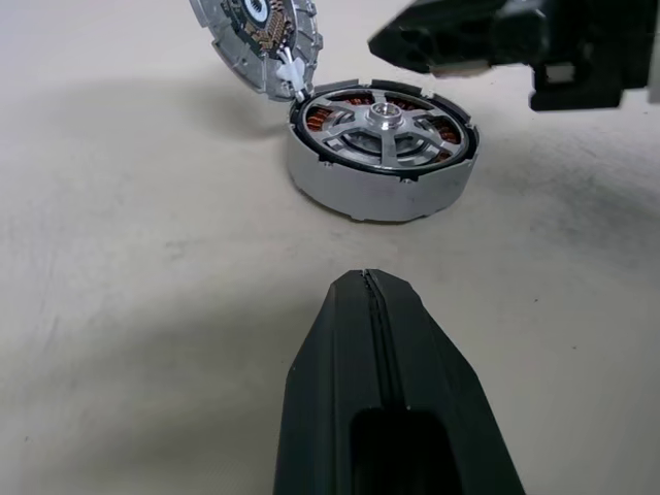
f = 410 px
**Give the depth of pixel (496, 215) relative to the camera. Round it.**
19 centimetres.

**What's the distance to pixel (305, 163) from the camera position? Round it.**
18 centimetres or so.

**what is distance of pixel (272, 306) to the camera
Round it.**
Maybe 14 centimetres.

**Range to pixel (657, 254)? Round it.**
Approximately 18 centimetres.

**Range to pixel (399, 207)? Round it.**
The camera is 17 centimetres from pixel (399, 207).

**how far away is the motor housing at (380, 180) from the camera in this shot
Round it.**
Looks like 16 centimetres.

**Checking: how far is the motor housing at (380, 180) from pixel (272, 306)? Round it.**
~6 centimetres

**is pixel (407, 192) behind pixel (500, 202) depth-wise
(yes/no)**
No.

